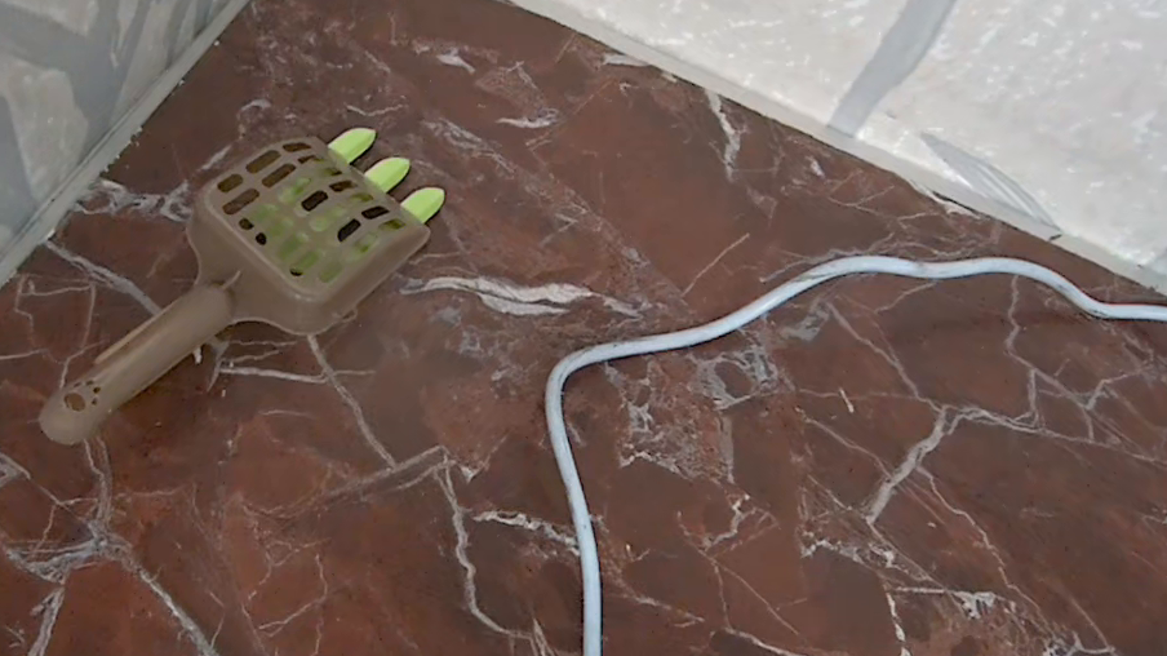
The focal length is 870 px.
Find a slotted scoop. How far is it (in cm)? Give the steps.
Location: (301, 233)
Edge pixels: (54, 396), (405, 162)
Apparent size = √((405 - 54)² + (396 - 162)²) = 422 px
Actual size ≈ 20.9 cm
Depth = focal length · actual size / apparent size = 870 · 20.9 / 422 = 43.1 cm
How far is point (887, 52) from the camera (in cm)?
51.9
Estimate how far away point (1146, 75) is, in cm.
46.5
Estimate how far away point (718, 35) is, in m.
0.56
